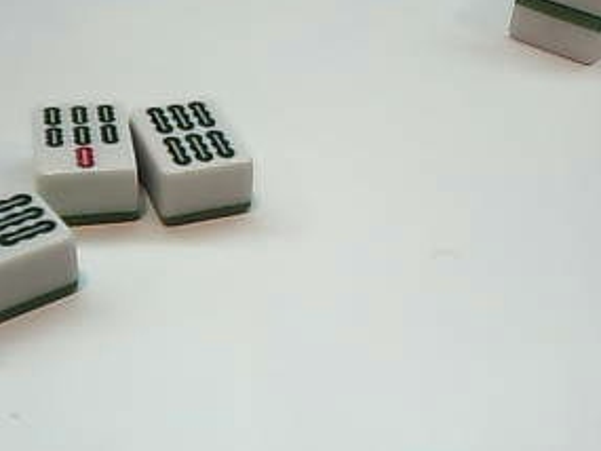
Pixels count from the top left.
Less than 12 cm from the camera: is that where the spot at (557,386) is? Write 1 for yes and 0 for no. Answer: 0
